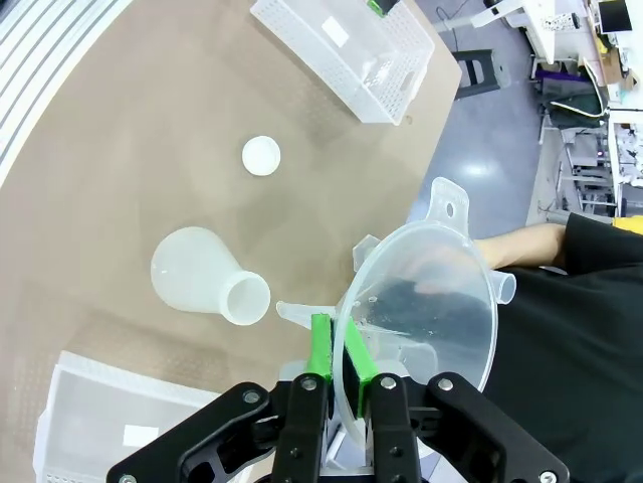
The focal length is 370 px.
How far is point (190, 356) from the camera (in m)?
0.448
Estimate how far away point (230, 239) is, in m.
0.468
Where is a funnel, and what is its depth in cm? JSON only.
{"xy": [432, 292], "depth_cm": 18.7}
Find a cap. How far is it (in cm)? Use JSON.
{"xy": [262, 155], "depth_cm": 47.8}
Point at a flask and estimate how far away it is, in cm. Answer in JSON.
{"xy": [206, 277], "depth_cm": 32.7}
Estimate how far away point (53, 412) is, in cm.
33.0
